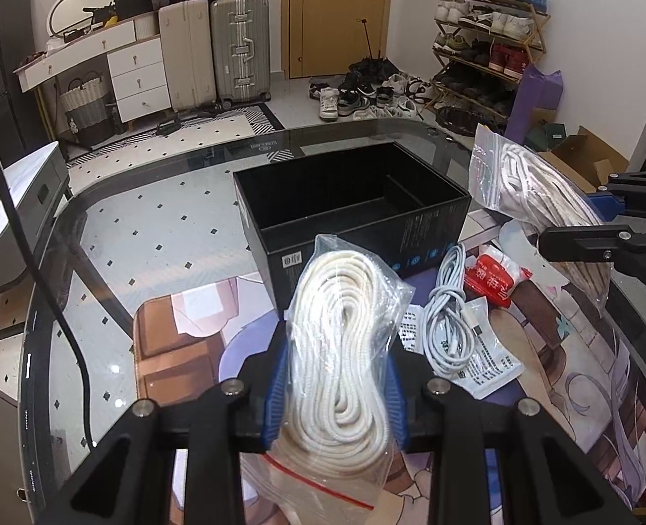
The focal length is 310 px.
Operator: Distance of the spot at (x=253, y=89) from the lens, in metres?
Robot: approx. 1.630 metres
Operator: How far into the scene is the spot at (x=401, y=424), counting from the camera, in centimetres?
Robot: approx. 7.1 centimetres
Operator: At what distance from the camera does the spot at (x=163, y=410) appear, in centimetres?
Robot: approx. 7.0 centimetres
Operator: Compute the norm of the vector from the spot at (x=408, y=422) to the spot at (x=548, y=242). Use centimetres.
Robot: approx. 11.9 centimetres
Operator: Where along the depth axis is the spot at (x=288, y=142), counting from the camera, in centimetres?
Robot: approx. 47.5 centimetres
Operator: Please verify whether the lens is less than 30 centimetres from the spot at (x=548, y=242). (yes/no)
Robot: yes
